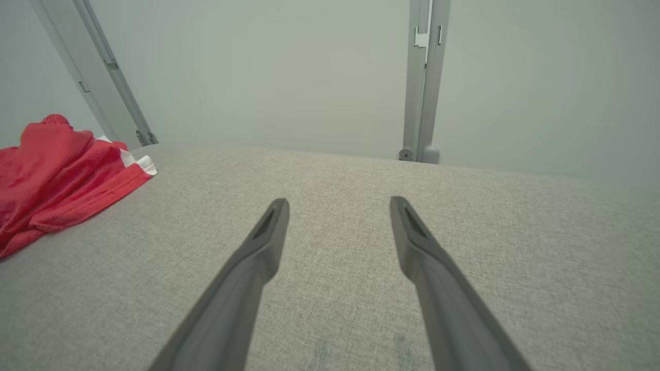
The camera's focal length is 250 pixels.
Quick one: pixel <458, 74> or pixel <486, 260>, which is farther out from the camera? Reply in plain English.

Pixel <458, 74>.

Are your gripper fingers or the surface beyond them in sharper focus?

The surface beyond them

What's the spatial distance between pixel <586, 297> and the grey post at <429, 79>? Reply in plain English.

My estimate is 19.4in.

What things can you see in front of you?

I can see a bunched-up cloth, a flat speckled surface, pale panels with metal posts behind it, and my two gripper fingers.

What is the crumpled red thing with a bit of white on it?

It is a piece of red fabric, possibly a garment.

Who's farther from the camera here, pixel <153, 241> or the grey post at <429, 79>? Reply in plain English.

The grey post at <429, 79> is farther.

